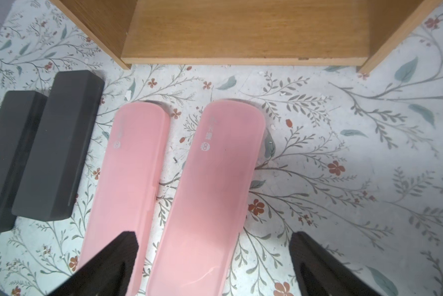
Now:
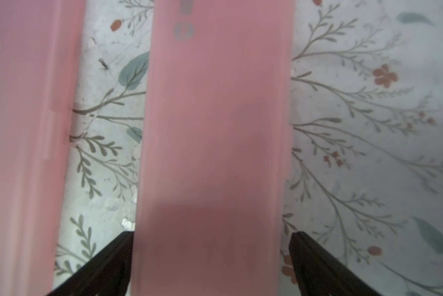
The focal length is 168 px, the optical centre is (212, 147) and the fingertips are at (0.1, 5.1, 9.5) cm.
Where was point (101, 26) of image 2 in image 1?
[175, 140]
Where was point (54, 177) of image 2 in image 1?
[148, 219]
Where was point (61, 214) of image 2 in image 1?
[148, 240]
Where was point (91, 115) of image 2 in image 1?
[167, 186]
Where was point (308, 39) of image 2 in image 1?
[285, 146]
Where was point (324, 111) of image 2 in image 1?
[297, 189]
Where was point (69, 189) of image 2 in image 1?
[153, 226]
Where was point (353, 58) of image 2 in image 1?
[313, 157]
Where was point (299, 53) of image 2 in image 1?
[279, 154]
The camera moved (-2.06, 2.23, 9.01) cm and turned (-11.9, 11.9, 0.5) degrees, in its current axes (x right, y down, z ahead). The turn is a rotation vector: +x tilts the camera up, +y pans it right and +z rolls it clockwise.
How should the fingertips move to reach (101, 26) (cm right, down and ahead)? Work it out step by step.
Same point in image 1: (175, 140)
Lens distortion: small, but non-square pixels can throw off triangulation
Depth ≈ 11.0 cm
Right of the camera ≈ -7.3 cm
Down from the camera ≈ -7.4 cm
From the fingertips = (right, down, depth) - fingertips = (-7.3, -7.4, 11.0) - (0.1, 5.1, 9.5) = (-7.4, -12.5, 1.5) cm
If I closed now, would that point be between the fingertips? no
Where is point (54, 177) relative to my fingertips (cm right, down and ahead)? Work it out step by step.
Same point in image 1: (148, 219)
Lens distortion: small
Corrected for the turn = (148, 219) rotated by (11.9, -11.9, -0.5) degrees = (111, 186)
Shift in x = 111 - 54 = 57 px
Pixels from centre = 111 - 212 = -101 px
Depth = (focal length × move right - pixels from centre × move ahead) / shift = (168 × (-2.06) - (-101) × 9.01) / 57 = (-346.08 - (-910.01)) / 57 = 563.93 / 57 = 9.9 cm
Right of the camera ≈ -9.4 cm
Down from the camera ≈ 1.6 cm
From the fingertips = (right, down, depth) - fingertips = (-9.4, 1.6, 9.9) - (0.1, 5.1, 9.5) = (-9.5, -3.5, 0.4) cm
If I closed now, would that point be between the fingertips? no
